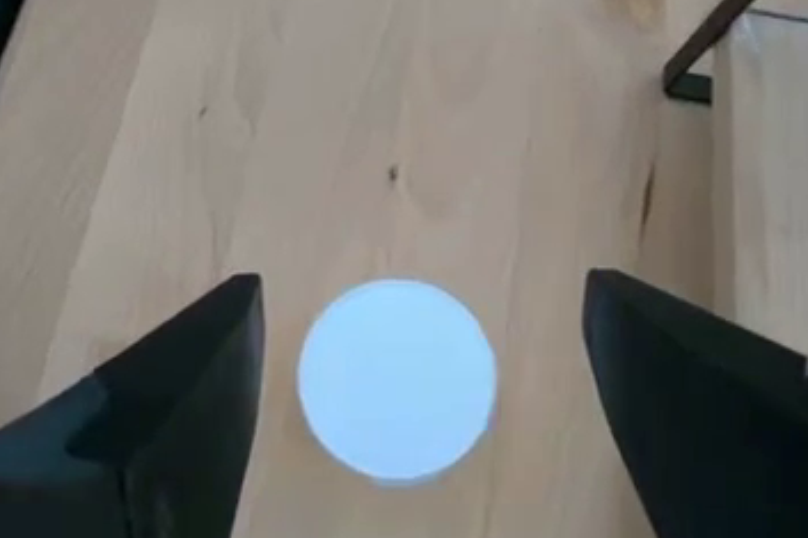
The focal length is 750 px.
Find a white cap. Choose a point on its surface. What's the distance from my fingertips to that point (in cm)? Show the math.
Where the fingertips would meet: at (428, 312), depth: about 10.9 cm
White cap: at (397, 378), depth: about 17.3 cm
Forward = object depth - fingertip depth = 17.3 - 10.9 = 6.4 cm
Right of the fingertips: about -0.1 cm
Down from the fingertips: about 2.6 cm
Straight-line distance = sqrt(forward^2 + right^2 + down^2) = sqrt(6.4^2 + (-0.1)^2 + 2.6^2) = 6.9 cm
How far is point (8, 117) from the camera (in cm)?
26.0
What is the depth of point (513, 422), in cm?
23.2
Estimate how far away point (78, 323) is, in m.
0.237
